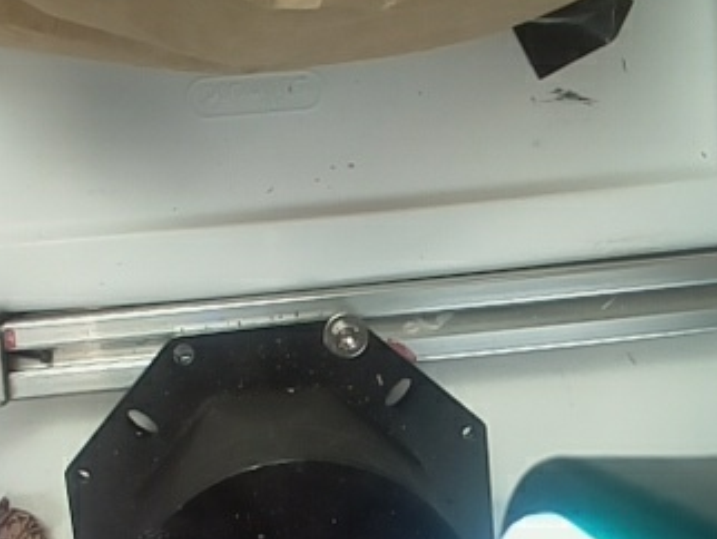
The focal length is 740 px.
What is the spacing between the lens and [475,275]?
10.58 inches

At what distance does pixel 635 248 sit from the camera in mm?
276

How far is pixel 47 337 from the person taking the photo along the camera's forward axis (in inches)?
9.55

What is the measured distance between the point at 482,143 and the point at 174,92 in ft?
0.360

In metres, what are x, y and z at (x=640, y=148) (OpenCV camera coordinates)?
(0.099, -0.043, 0.279)

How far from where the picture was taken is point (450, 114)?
0.882 feet

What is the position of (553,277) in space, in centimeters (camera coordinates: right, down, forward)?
(6.7, 0.3, 27.1)

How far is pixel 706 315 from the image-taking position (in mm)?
278

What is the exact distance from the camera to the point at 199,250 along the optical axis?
253mm

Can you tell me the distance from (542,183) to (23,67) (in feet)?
0.620

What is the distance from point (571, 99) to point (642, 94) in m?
0.026

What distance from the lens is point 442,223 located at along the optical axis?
10.45 inches

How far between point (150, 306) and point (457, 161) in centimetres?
11.9

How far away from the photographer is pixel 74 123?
0.816 ft

